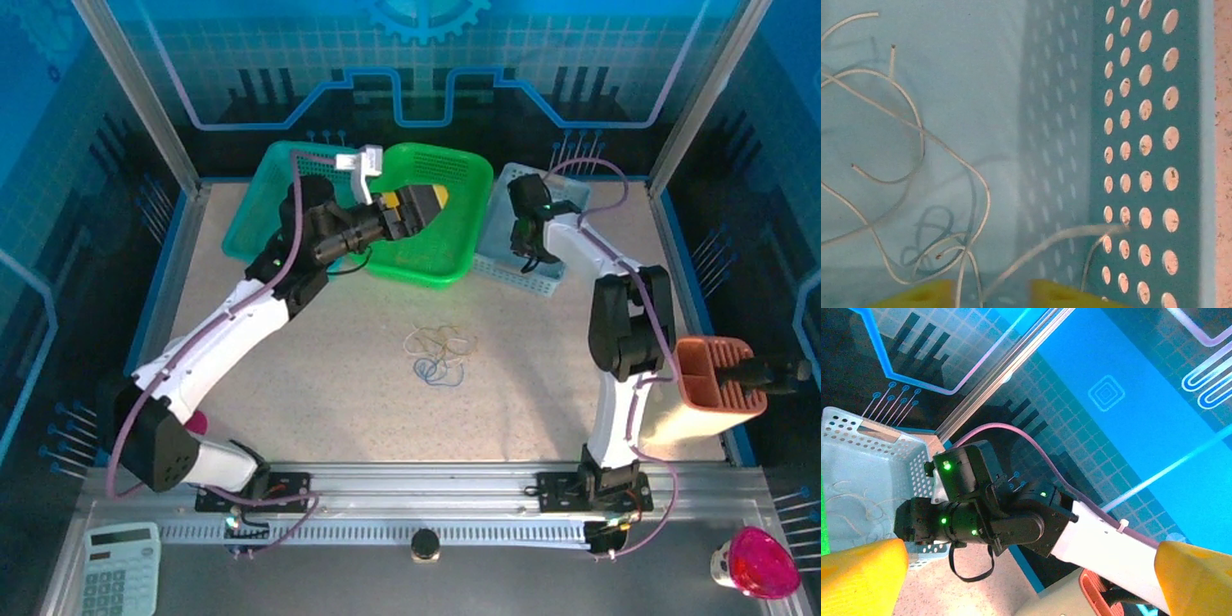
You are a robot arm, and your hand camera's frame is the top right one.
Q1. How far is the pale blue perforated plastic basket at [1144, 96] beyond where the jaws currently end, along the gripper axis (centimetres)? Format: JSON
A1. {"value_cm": 6.9}

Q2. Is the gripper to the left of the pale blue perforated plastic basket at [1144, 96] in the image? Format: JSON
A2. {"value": true}

